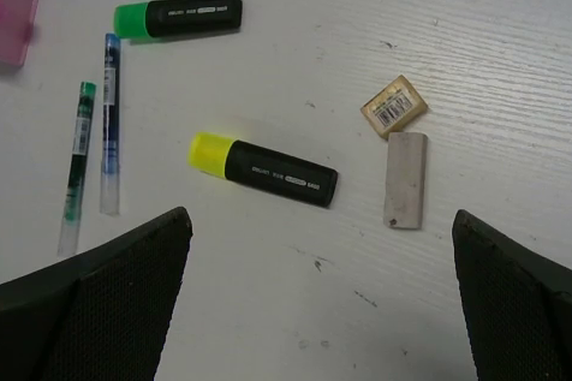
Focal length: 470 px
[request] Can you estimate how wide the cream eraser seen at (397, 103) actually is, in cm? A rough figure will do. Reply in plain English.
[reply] That'd be about 3 centimeters.
